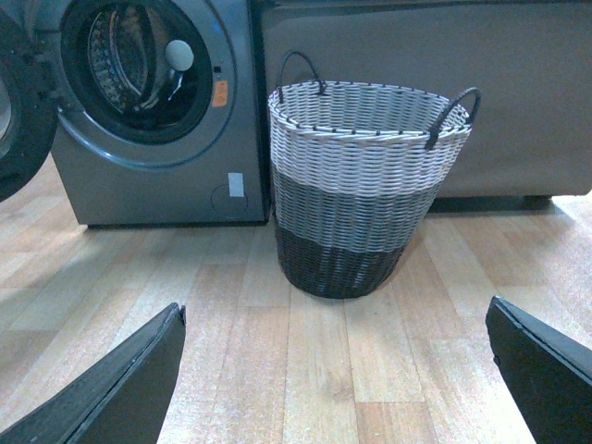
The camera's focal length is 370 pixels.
**From where the camera is, is the point at (435, 245) the more distant one compared to the point at (71, 98)?**
yes

**Compare the depth of the point at (392, 430) and the point at (284, 251); which is closer to the camera?**
the point at (392, 430)

**what is distance of the point at (513, 265) to the camera**
around 96.7cm

**is the point at (329, 229) further away than 100cm from cam**
no

**camera to the point at (326, 417) distance pls**
around 61.8cm

**distance from the point at (71, 98) to the point at (326, 417)?**
around 88.3cm

**Tell me the distance between the point at (435, 245) and the point at (513, 265).**
around 20.3cm

